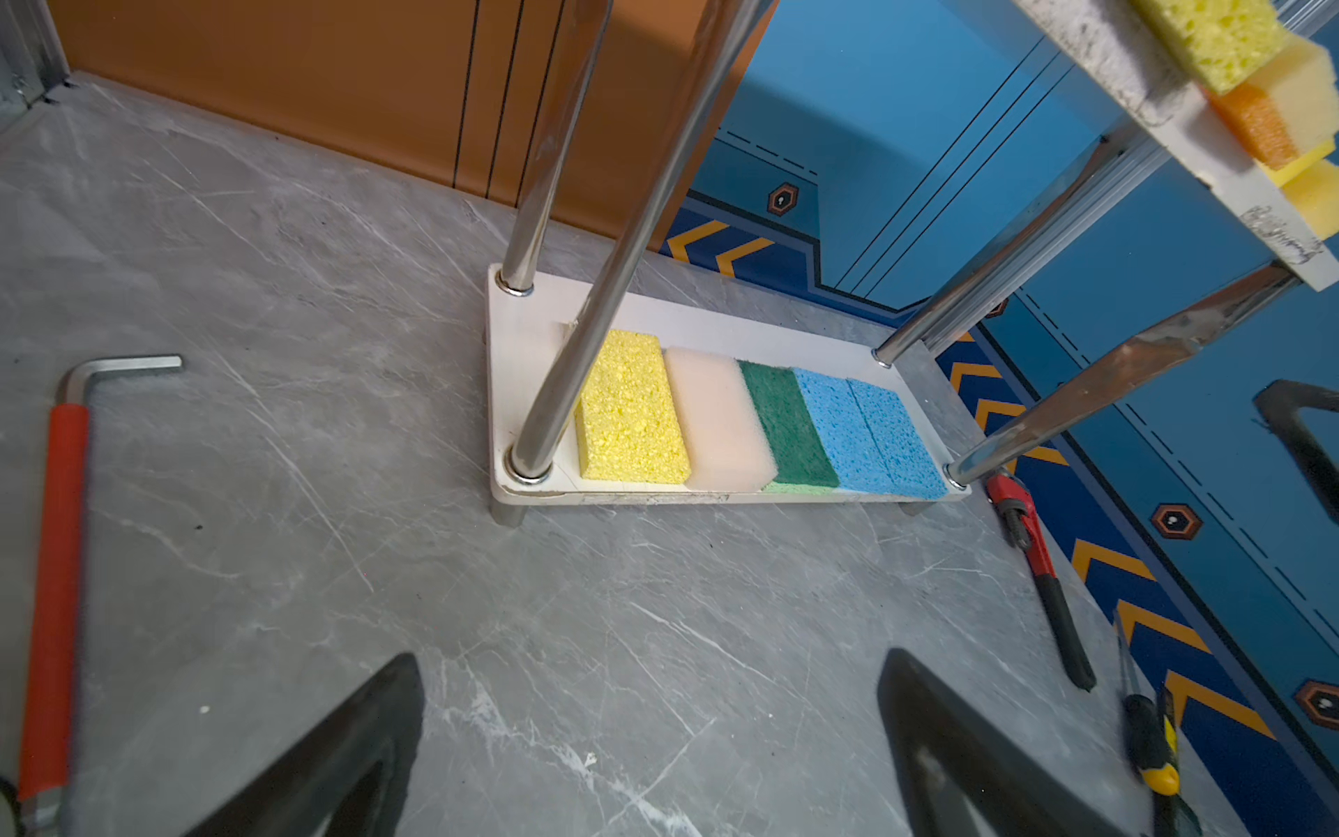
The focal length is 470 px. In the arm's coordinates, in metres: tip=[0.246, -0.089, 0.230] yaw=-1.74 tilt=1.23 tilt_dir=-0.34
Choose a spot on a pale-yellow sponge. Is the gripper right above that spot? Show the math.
Pale-yellow sponge: pixel (630, 440)
Where the gripper would land: (473, 785)
Gap right in the picture ≈ 0.046 m
Gap up in the picture ≈ 0.168 m
Picture right, in the arm's axes = (cos(yaw), sin(yaw)) = (cos(-1.74), sin(-1.74)) = (-0.168, -0.986)
Picture up, in the arm's axes = (-sin(yaw), cos(yaw)) = (0.986, -0.168)
Move = gap right · picture right + gap up · picture up = 0.046 · (-0.168, -0.986) + 0.168 · (0.986, -0.168) = (0.158, -0.074) m
Target = tip + move = (0.246, -0.089) + (0.158, -0.074) = (0.404, -0.163) m
Distance to move = √(0.158² + (-0.074)²) = 0.174 m
Lined up (within 0.02 m)? 0.174 ≥ 0.02, so no
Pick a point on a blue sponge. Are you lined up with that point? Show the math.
Blue sponge: pixel (918, 480)
Where the gripper would land: (473, 785)
Gap right in the picture ≈ 0.340 m
Gap up in the picture ≈ 0.220 m
Picture right, in the arm's axes = (cos(yaw), sin(yaw)) = (cos(-1.74), sin(-1.74)) = (-0.168, -0.986)
Picture up, in the arm's axes = (-sin(yaw), cos(yaw)) = (0.986, -0.168)
Move = gap right · picture right + gap up · picture up = 0.340 · (-0.168, -0.986) + 0.220 · (0.986, -0.168) = (0.160, -0.372) m
Target = tip + move = (0.246, -0.089) + (0.160, -0.372) = (0.406, -0.461) m
Distance to move = √(0.160² + (-0.372)²) = 0.405 m
Lined up (within 0.02 m)? 0.405 ≥ 0.02, so no
